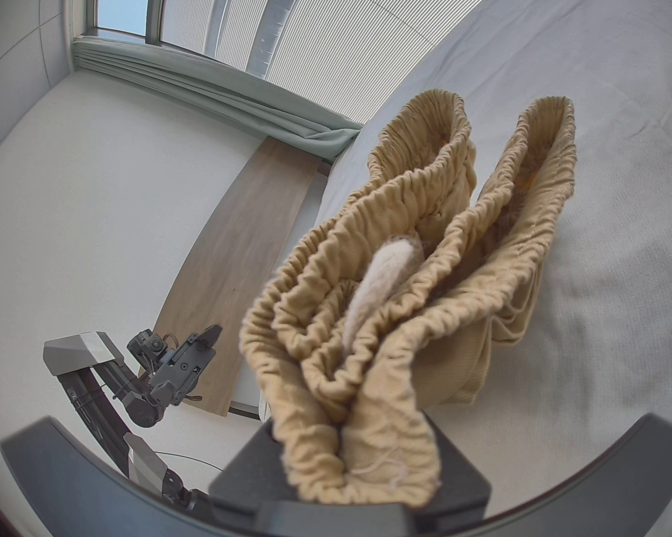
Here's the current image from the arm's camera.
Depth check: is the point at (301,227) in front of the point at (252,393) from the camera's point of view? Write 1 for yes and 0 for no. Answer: 0
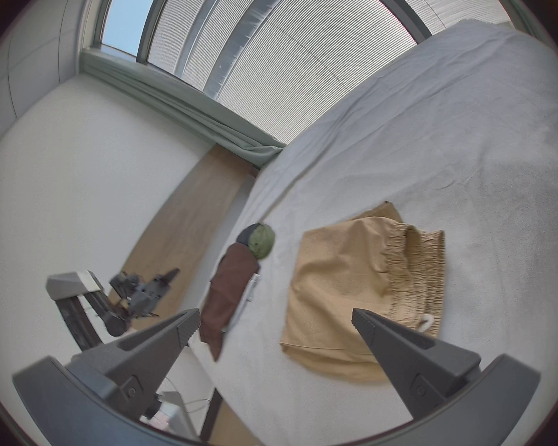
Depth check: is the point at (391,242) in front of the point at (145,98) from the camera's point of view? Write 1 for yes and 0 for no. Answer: 1
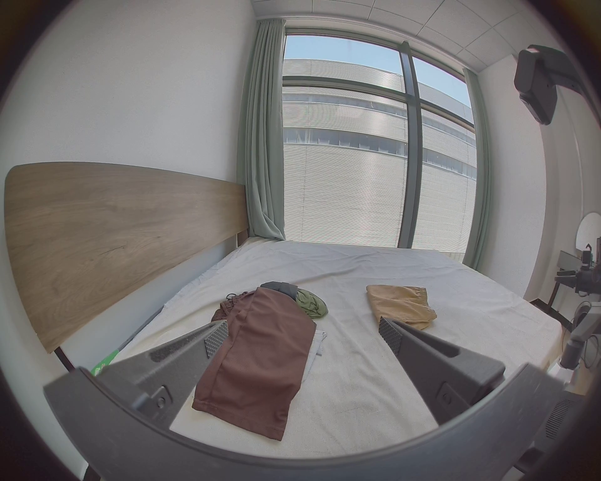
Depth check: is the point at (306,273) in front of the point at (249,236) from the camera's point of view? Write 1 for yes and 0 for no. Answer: 1
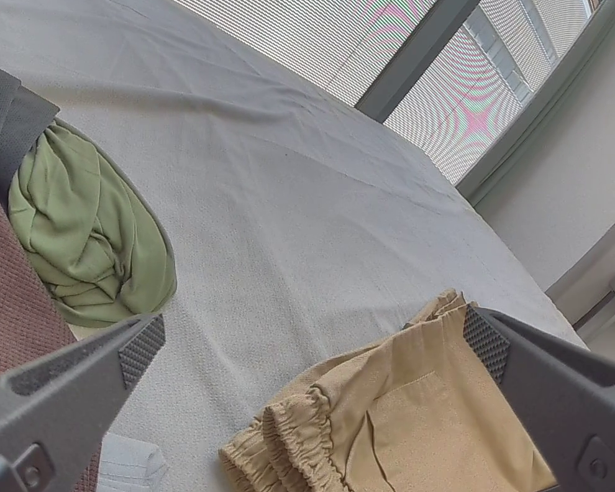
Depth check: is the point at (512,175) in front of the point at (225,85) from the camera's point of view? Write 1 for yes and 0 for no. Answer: 0
